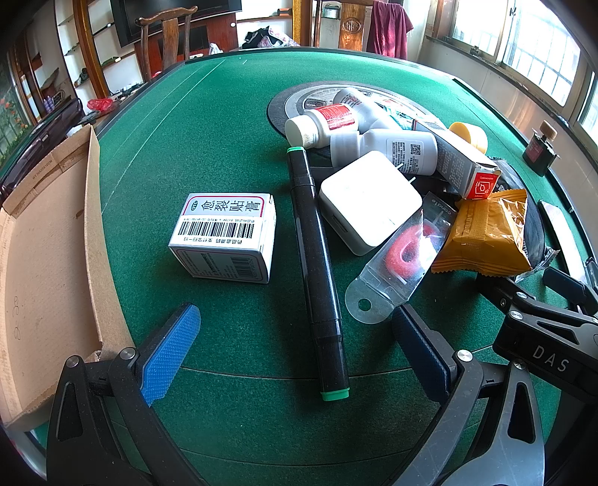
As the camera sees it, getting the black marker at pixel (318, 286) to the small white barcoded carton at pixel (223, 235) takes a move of 4.2 centimeters left, 2.3 centimeters up and 0.5 centimeters back.
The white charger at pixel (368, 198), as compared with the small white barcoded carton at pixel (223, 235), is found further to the right in the image.
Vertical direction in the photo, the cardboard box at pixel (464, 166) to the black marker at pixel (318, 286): down.
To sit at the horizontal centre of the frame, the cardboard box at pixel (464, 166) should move left.
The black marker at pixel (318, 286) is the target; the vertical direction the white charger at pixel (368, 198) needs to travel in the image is down.
